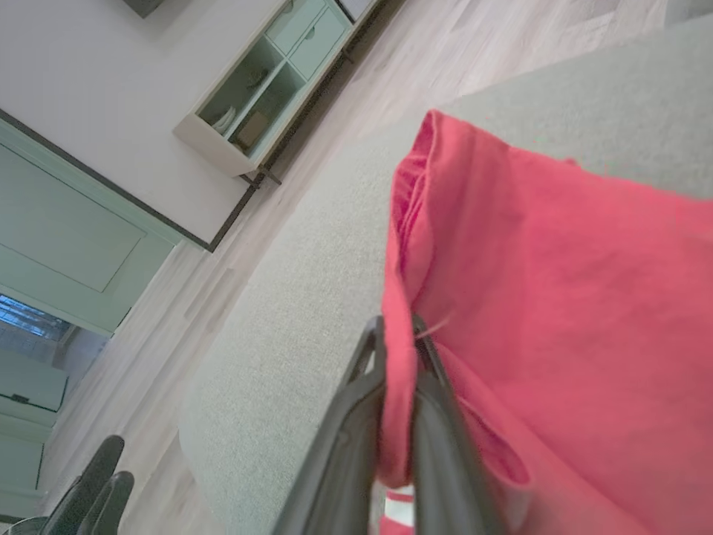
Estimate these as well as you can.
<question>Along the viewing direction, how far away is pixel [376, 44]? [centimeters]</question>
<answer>222 cm</answer>
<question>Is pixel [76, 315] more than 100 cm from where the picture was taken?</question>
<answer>Yes</answer>
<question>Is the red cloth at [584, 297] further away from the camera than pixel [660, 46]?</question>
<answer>No</answer>
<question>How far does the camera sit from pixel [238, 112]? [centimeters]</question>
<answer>201 cm</answer>
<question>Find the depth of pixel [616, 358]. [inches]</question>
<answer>5 in</answer>
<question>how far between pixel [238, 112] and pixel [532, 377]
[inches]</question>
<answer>85 in</answer>
